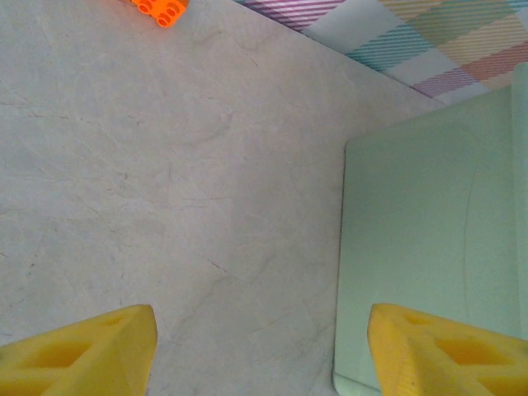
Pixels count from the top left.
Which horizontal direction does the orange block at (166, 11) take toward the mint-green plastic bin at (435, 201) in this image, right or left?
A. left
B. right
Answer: B
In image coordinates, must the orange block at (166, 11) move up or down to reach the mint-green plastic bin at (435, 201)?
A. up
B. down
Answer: B
